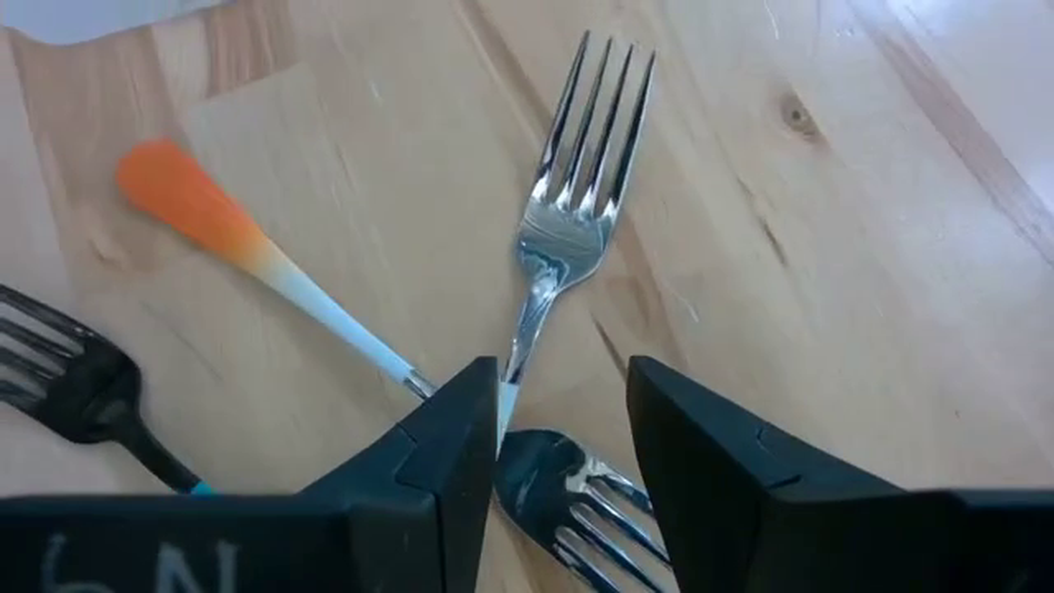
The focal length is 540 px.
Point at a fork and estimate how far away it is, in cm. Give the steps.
Position in the image: (565, 233)
Edge pixels: (517, 231), (602, 258)
Size in the image = sqrt((602 - 517)^2 + (258 - 231)^2) = 89 px
Physical size ≈ 2.5 cm
Depth = focal length * physical size / size in the image = 540 * 2.5 / 89 = 15.2 cm
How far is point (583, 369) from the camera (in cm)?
14.3
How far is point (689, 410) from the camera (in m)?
0.08
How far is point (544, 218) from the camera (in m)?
0.15
